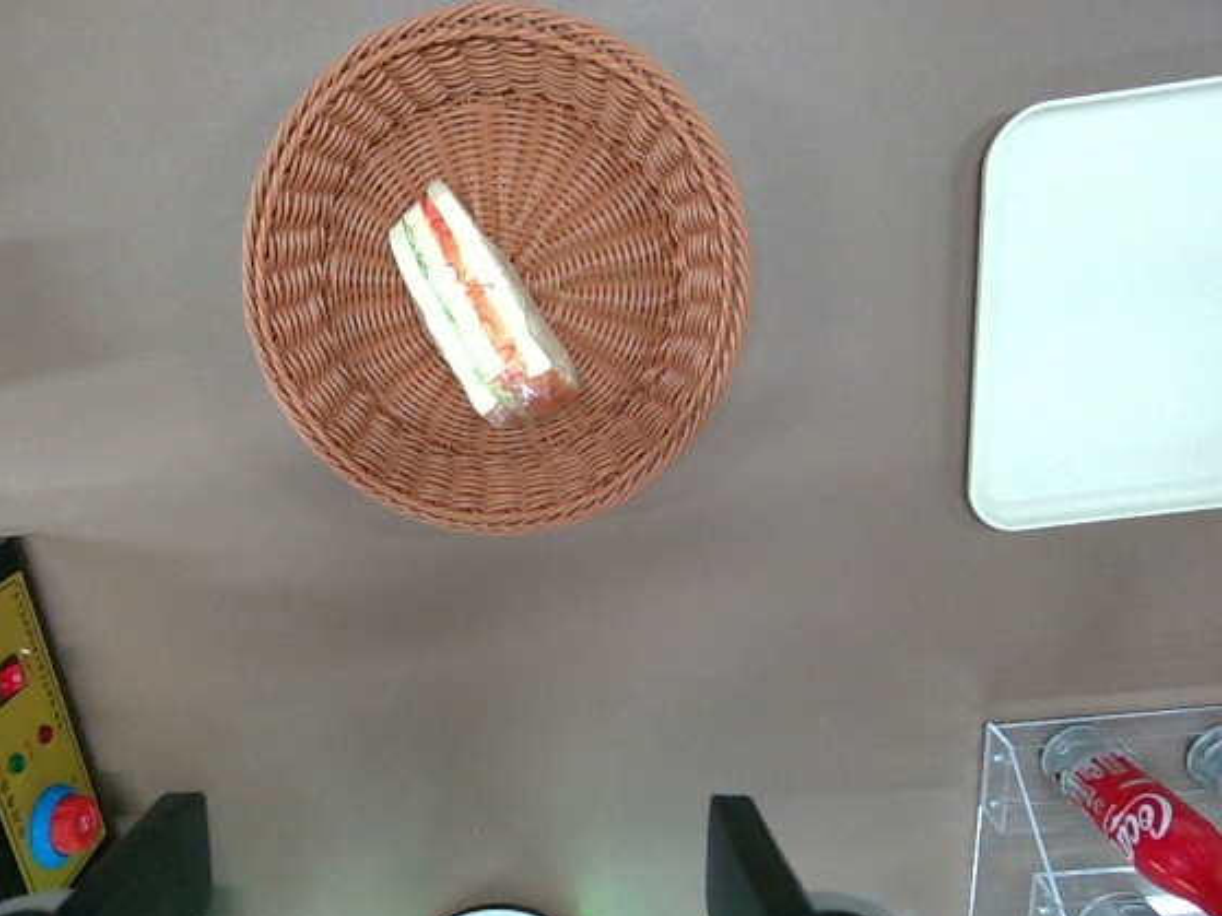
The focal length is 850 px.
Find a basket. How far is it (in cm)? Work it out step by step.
Position in the image: (630, 195)
Opposite edges: (256, 348), (736, 188)
Span in pixels = √((736 − 256)² + (348 − 188)²) = 506 px
True span ≈ 29.0 cm
Depth = focal length × true span / span in pixels = 850 × 29.0 / 506 = 48.7 cm
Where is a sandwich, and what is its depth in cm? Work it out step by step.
Position in the image: (484, 304)
Opposite edges: (429, 331), (518, 278)
Span in pixels = √((518 − 429)² + (331 − 278)²) = 104 px
True span ≈ 5.6 cm
Depth = focal length × true span / span in pixels = 850 × 5.6 / 104 = 45.8 cm
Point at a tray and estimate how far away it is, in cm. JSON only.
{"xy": [1105, 304], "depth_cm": 53.2}
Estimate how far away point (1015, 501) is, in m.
0.578
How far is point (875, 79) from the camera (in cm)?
49.4
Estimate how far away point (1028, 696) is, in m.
0.630
